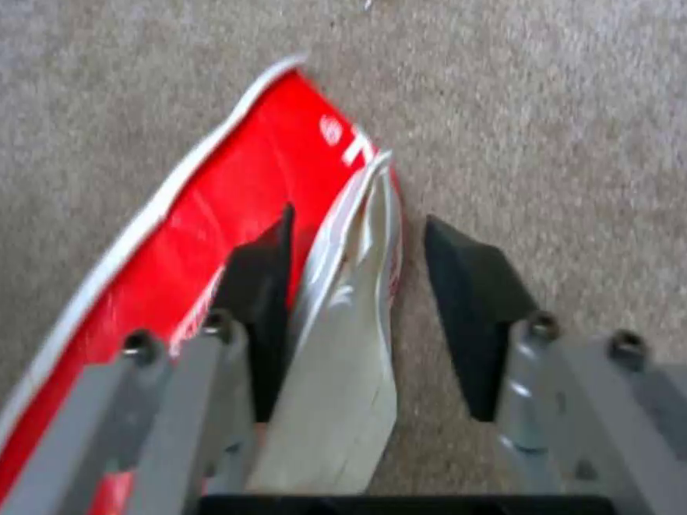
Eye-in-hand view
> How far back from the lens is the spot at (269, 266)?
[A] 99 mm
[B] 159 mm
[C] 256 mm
A
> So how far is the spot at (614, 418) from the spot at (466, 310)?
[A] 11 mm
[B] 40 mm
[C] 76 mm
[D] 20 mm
B
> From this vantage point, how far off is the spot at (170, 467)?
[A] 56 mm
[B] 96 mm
A
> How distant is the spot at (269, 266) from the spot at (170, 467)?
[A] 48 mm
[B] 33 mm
A
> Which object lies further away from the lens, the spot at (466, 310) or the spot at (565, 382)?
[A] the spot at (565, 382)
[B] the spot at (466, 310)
B
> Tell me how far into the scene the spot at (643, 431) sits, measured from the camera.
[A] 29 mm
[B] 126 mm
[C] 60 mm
C
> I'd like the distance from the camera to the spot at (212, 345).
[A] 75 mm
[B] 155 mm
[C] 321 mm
A
